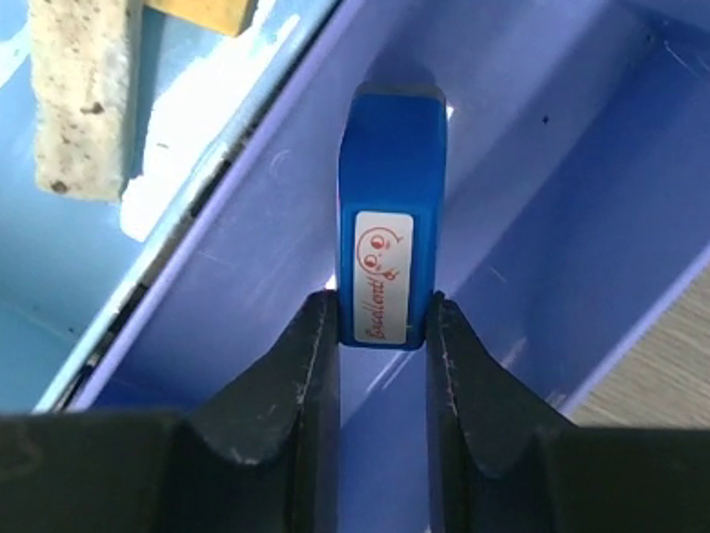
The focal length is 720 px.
1. the camera and the spot at pixel (20, 261) more than 10cm apart? (Y/N)
Y
2. Depth to the spot at pixel (48, 433), please.
3.6cm
3. Depth estimate for the spot at pixel (315, 493), please.
7.9cm
4. how far away is the spot at pixel (643, 282) from the camera in this shot
12.6cm
5. camera to the spot at pixel (408, 142) distance pls
12.8cm
6. Please tell me the depth of the spot at pixel (268, 326) as seen from the camera.
20.1cm
7. Say the depth of the spot at pixel (257, 293).
19.7cm
